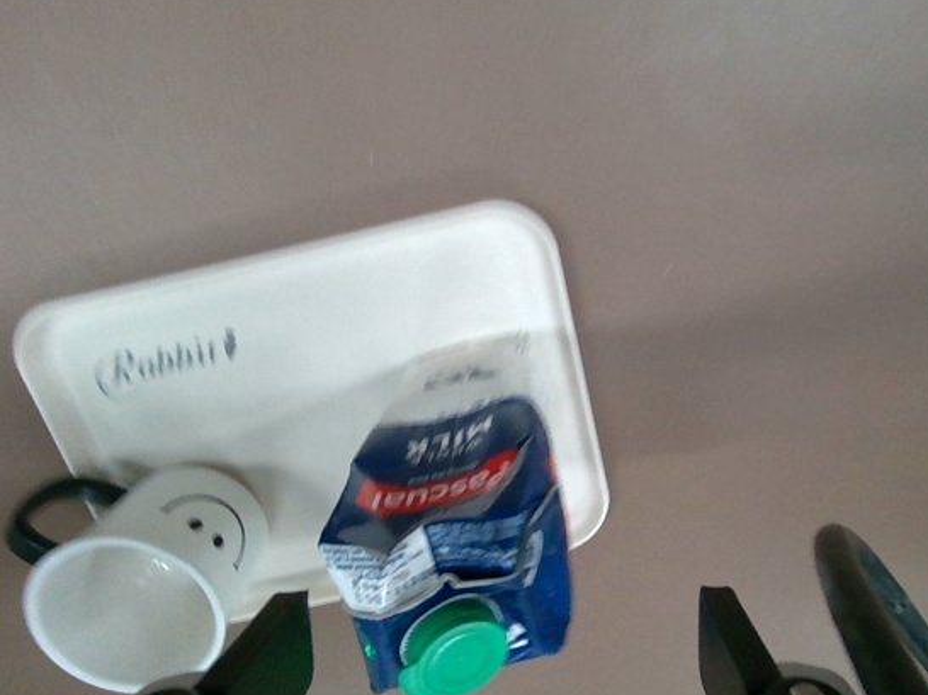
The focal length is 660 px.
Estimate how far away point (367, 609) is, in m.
0.205
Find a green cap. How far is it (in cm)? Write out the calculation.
Position in the image: (454, 653)
Edges: (400, 678), (502, 627)
Apparent size = √((502 - 400)² + (678 - 627)²) = 114 px
True size ≈ 3.4 cm
Depth = focal length × true size / apparent size = 660 × 3.4 / 114 = 19.7 cm
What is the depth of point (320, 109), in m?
0.342
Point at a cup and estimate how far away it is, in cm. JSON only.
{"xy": [130, 602], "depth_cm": 35.7}
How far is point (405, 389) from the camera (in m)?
0.386
